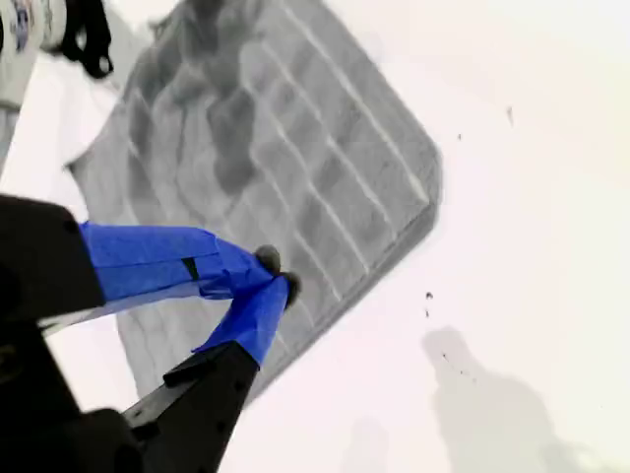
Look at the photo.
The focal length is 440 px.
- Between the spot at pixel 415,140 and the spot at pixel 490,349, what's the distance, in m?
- 0.103 meters or so.
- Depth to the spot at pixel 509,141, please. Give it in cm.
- Looks like 18.8 centimeters.
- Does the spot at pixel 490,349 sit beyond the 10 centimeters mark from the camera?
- yes
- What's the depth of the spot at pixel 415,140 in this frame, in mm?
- The depth is 217 millimeters.
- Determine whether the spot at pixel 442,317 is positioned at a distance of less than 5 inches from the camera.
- no
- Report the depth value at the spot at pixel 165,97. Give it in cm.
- Somewhere near 36.2 centimeters.
